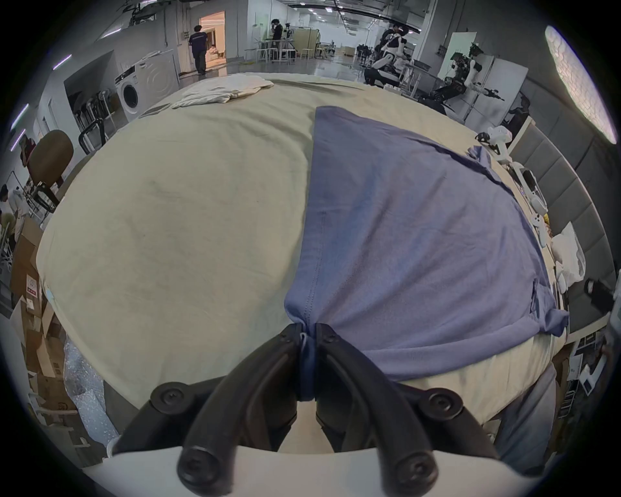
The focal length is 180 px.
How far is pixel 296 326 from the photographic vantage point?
10.3cm

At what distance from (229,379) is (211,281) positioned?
0.11 metres

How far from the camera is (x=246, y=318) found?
0.445 ft

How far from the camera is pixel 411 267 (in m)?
0.17

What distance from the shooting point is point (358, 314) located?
0.15m

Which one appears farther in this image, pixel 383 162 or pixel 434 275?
pixel 383 162

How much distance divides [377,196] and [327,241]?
0.09m

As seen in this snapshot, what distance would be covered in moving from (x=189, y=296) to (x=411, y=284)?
0.21 m

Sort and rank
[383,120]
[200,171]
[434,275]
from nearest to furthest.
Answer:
1. [434,275]
2. [200,171]
3. [383,120]

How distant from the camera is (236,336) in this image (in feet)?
0.42

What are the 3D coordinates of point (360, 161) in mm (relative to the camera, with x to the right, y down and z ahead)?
(71, -125, 238)

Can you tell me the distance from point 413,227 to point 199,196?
0.846 ft

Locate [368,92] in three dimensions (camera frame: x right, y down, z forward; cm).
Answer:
(21.8, -59.4, 50.1)

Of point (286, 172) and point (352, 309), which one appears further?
point (286, 172)

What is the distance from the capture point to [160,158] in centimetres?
21.5

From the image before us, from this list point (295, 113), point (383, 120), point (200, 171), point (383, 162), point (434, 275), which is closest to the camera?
point (434, 275)

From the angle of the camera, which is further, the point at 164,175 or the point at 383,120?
the point at 383,120

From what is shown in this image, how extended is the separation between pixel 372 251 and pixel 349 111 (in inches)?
13.92

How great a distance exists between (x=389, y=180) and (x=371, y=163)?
0.04m

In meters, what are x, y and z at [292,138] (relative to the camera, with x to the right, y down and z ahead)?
(-0.029, -0.171, 0.251)

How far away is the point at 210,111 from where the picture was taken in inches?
11.88

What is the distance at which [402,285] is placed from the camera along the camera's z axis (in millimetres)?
163

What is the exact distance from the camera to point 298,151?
0.23 m
